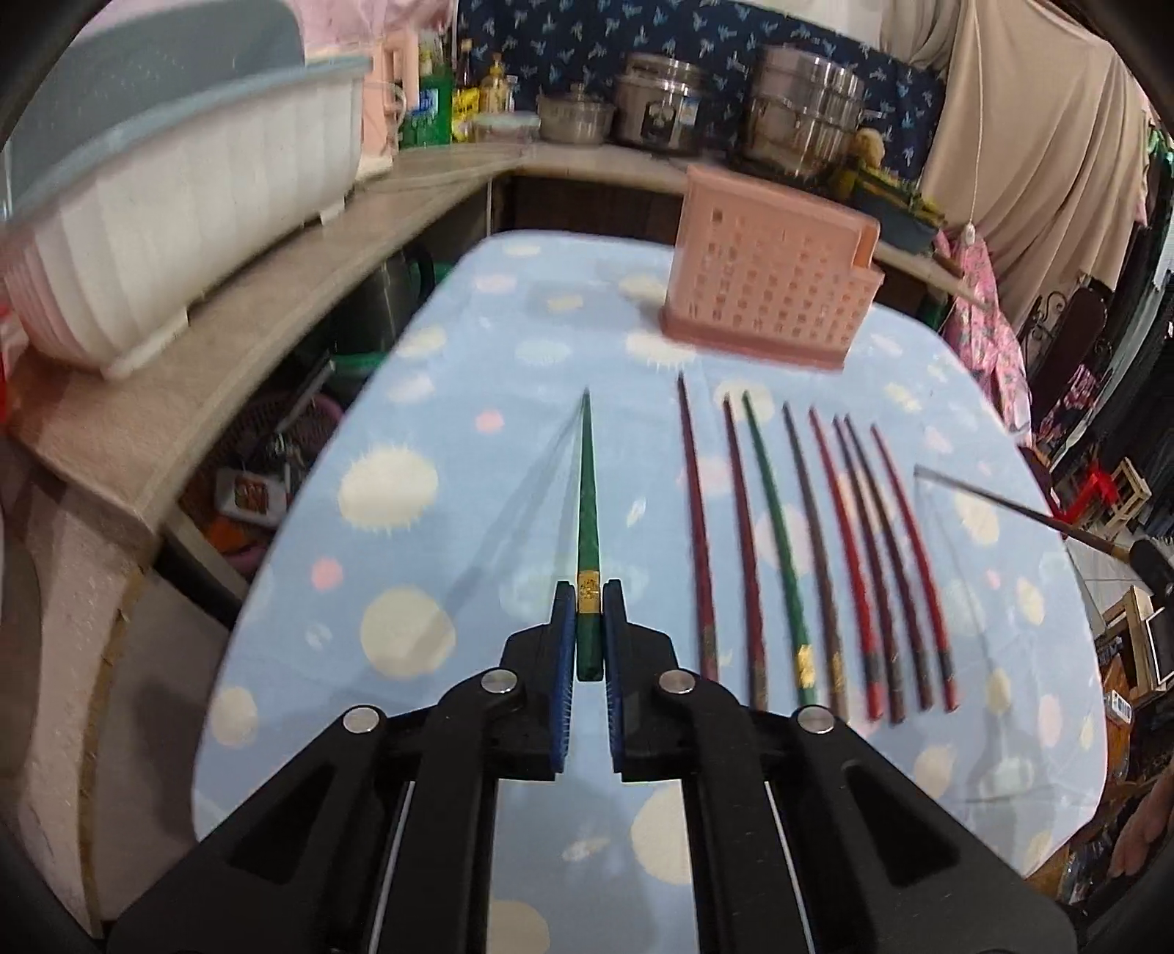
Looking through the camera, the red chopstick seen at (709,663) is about 8 in away.
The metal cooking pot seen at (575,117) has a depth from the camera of 30 in.
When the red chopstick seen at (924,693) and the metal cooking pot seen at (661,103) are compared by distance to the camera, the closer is the red chopstick.
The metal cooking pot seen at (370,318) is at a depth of 23 in.
